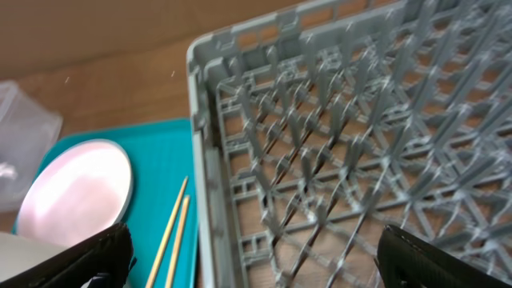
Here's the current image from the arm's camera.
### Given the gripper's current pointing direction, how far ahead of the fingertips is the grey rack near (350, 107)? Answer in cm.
26 cm

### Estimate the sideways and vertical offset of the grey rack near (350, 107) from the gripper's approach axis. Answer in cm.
Right: 13 cm, down: 3 cm

